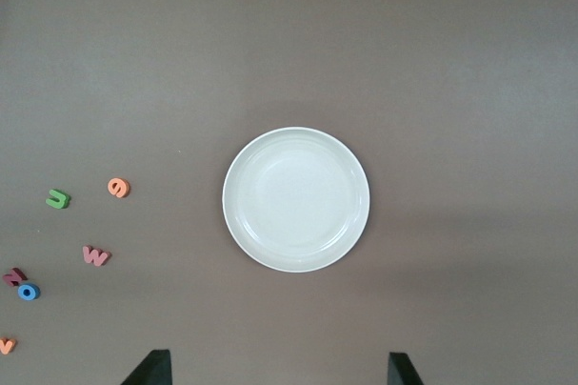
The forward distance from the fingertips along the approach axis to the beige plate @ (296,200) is 36.2 centimetres.
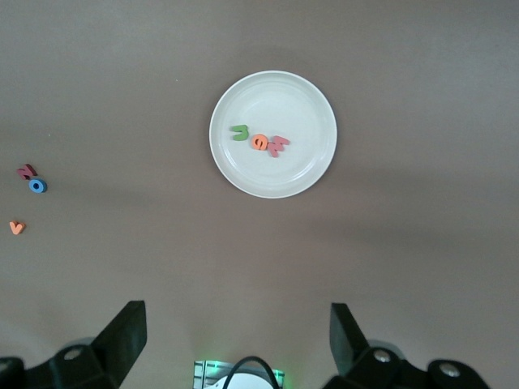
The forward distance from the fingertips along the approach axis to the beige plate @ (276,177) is 37.4 centimetres.
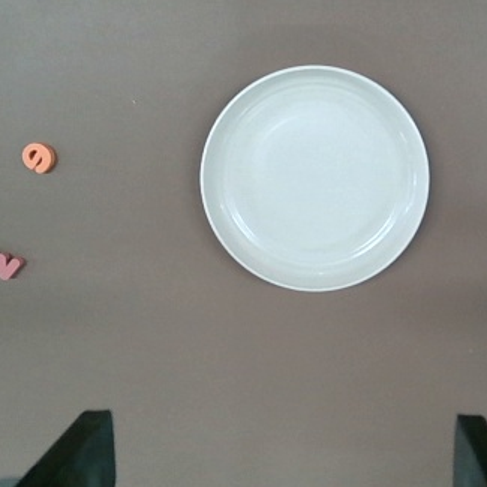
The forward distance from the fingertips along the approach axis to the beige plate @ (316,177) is 36.8 centimetres.
